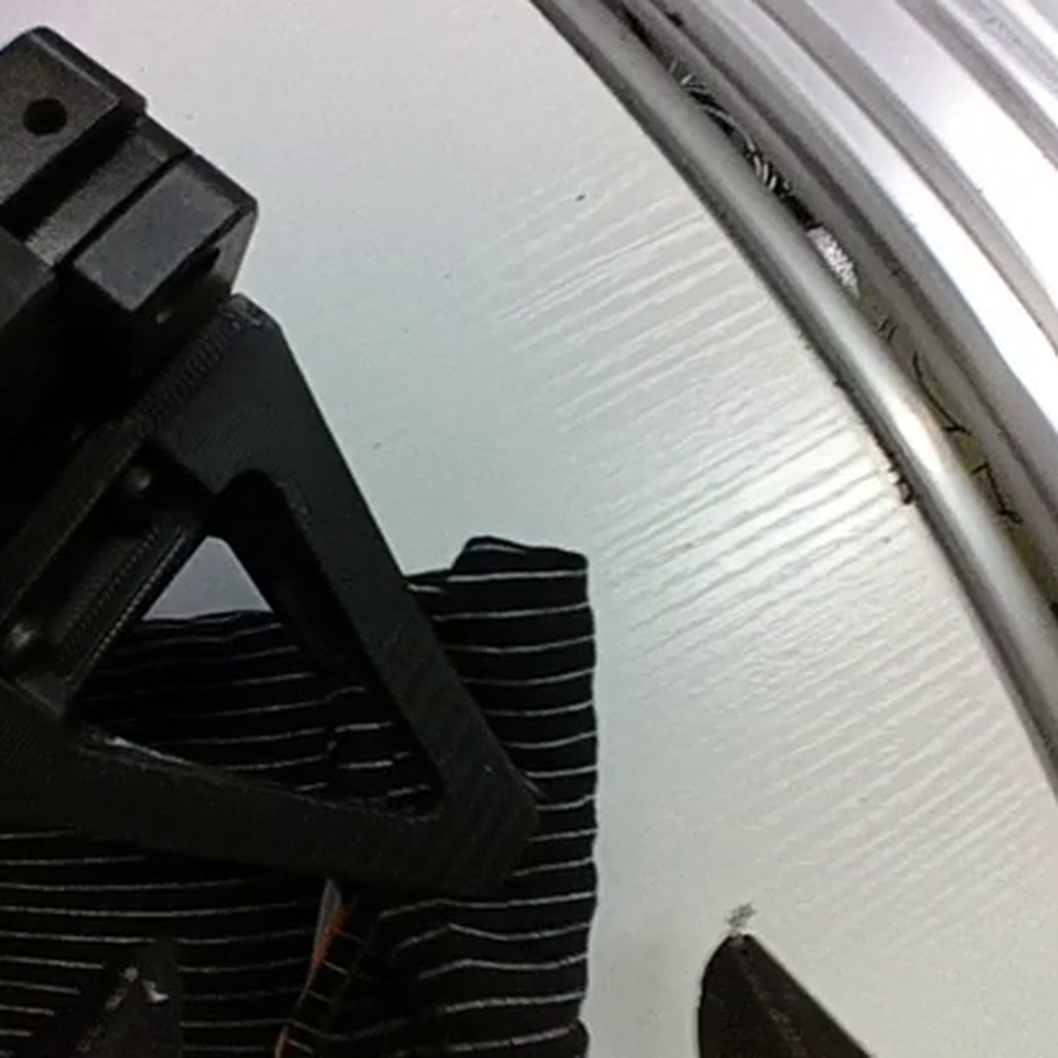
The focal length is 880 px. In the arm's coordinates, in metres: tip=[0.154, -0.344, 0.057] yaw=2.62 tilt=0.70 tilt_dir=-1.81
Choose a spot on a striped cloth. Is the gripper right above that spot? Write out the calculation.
Striped cloth: pixel (418, 1018)
Going straight down, the gripper lands at: (475, 952)
Error right in the image ~ -0.008 m
Error up in the image ~ -0.010 m
Image right, in the arm's axes = (cos(yaw), sin(yaw)) = (cos(2.62), sin(2.62)) = (-0.867, 0.498)
Image up, in the arm's axes = (-sin(yaw), cos(yaw)) = (-0.498, -0.867)
Move = error right * image right + error up * image up = -0.008 * (-0.867, 0.498) + (-0.010) * (-0.498, -0.867) = (0.012, 0.005) m
Goal = tip + move = (0.154, -0.344) + (0.012, 0.005) = (0.166, -0.339) m
Length of the move = sqrt(0.012**2 + 0.005**2) = 0.013 m
Lined up (within 0.02 m)? 0.013 < 0.02, so yes
